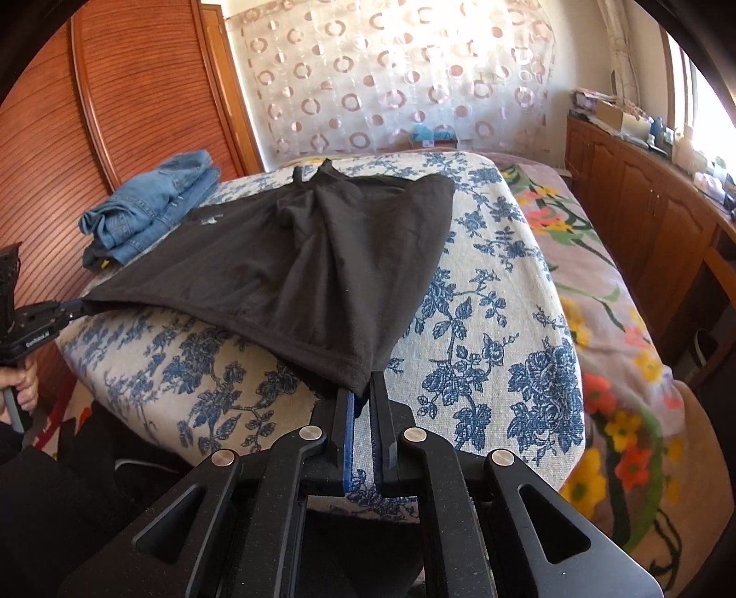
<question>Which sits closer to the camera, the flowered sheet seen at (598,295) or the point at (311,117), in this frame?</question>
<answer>The flowered sheet seen at (598,295)</answer>
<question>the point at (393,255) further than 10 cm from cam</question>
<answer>Yes</answer>
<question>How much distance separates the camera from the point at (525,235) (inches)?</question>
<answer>8.4 in</answer>
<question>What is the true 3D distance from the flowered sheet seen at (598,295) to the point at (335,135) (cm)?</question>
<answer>206.8 cm</answer>
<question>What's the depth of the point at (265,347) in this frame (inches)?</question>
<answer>5.9 in</answer>
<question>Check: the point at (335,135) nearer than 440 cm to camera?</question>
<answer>Yes</answer>
